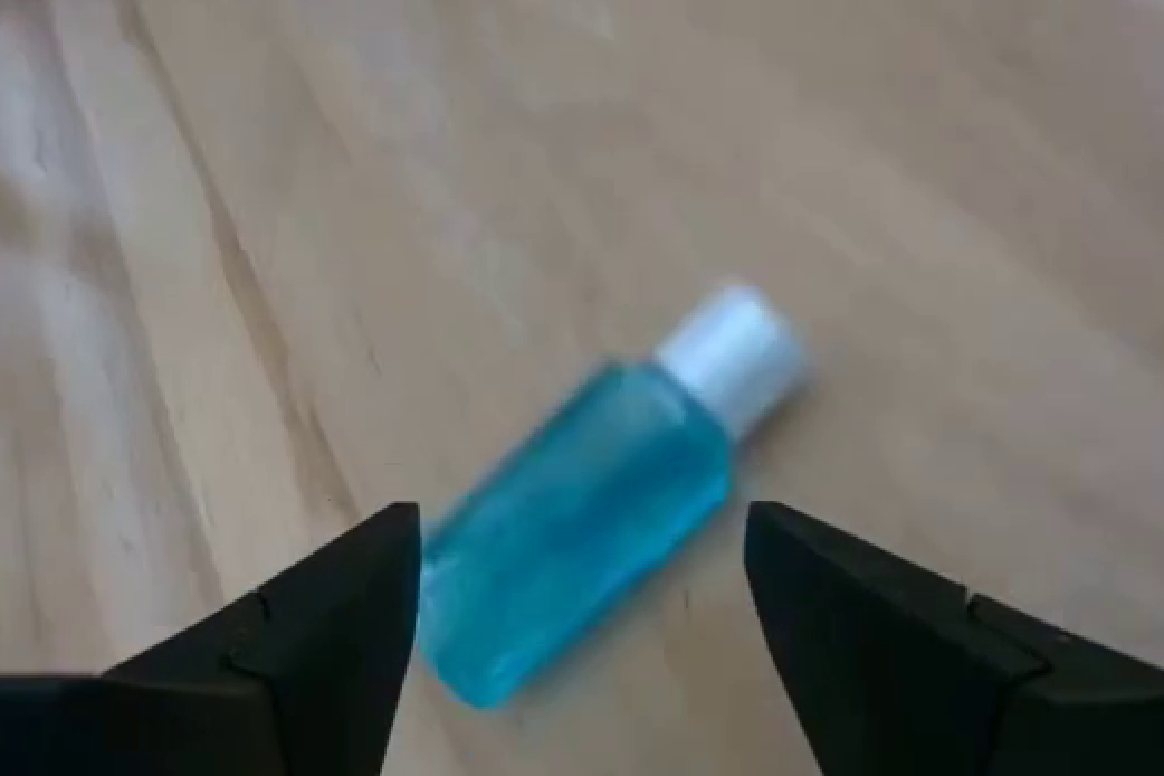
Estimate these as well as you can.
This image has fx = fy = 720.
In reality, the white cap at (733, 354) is 2.4 centimetres wide.
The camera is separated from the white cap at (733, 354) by 13.5 centimetres.
